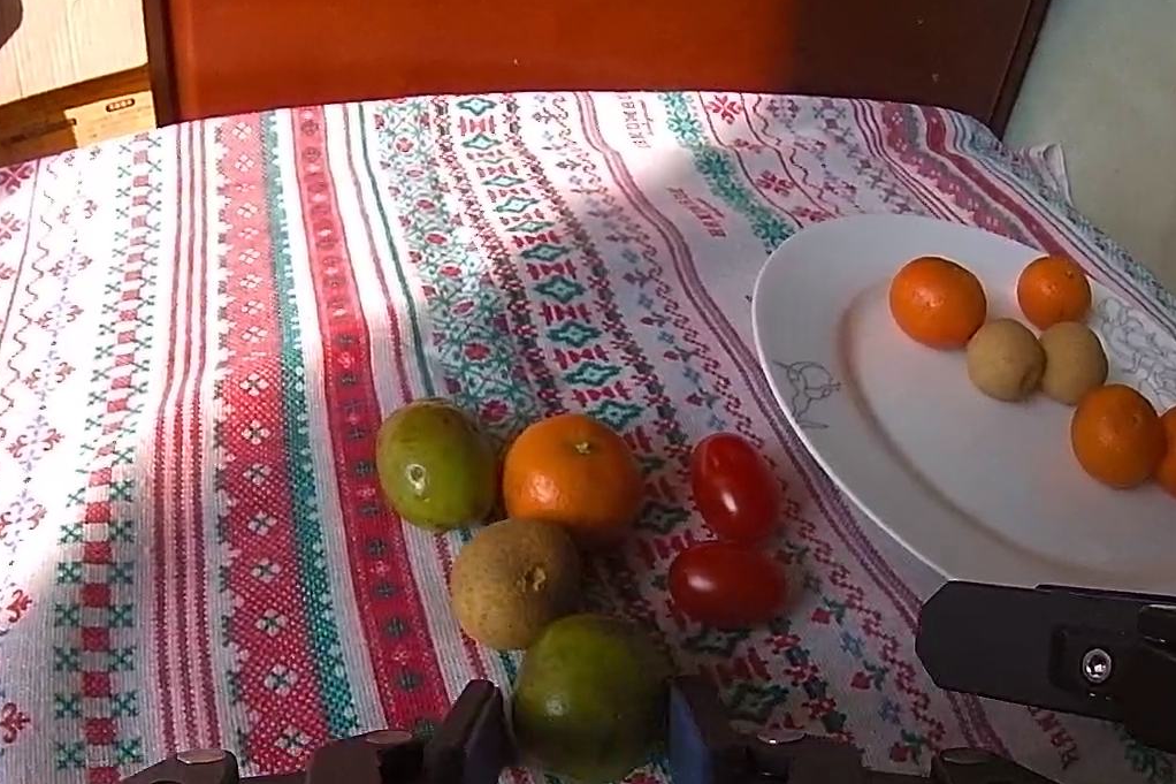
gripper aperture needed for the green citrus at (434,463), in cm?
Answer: 2.8 centimetres
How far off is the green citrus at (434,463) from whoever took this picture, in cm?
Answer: 19.0 centimetres
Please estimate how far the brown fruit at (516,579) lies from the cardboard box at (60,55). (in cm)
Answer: 43.3 centimetres
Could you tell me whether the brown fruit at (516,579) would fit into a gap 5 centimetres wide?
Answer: Yes
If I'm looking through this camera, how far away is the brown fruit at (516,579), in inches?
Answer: 6.7 inches
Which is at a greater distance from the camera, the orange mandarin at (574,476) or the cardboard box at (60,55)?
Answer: The cardboard box
